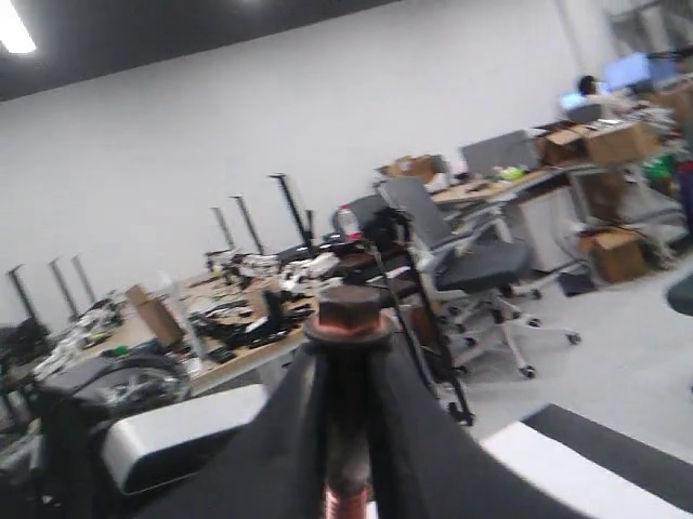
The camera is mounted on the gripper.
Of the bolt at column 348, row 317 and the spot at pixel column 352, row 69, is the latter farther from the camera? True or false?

true

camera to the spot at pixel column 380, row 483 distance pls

0.3 feet

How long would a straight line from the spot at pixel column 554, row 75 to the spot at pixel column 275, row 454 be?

19.9 feet

